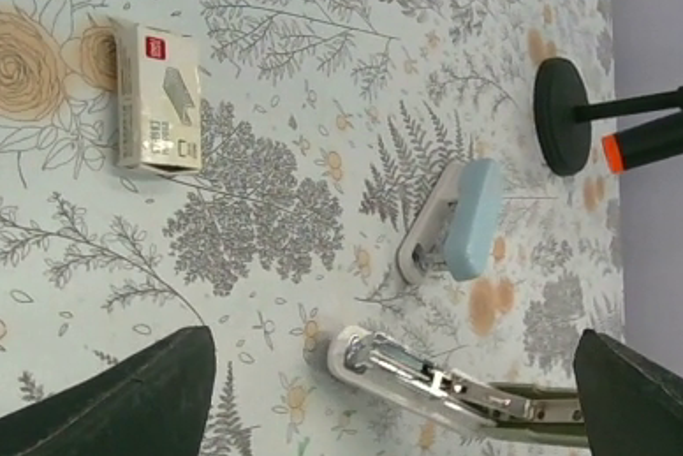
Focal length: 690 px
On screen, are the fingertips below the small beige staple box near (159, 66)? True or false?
True.
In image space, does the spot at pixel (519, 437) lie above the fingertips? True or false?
False.
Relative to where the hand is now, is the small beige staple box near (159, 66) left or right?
Left.
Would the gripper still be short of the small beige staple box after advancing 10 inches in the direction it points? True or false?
False.
